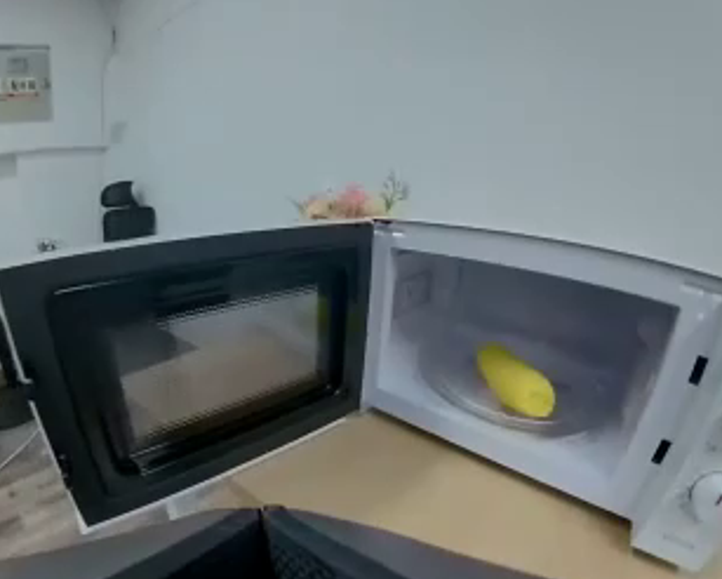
Prompt: Depth reading at the corn seen at (513, 382) in cm?
Response: 39.1 cm.

Prompt: Find the depth of the surface at (408, 356). [cm]
Response: 51.5 cm.

Prompt: If you measured straight from the door seen at (191, 356) to the surface at (431, 170) with a ruler, what would you get in cm?
Response: 104.3 cm.

Prompt: Not the pixel distance, the real one: how far is the surface at (572, 417) from the corn seen at (513, 382) in cm?
Response: 10.1 cm.

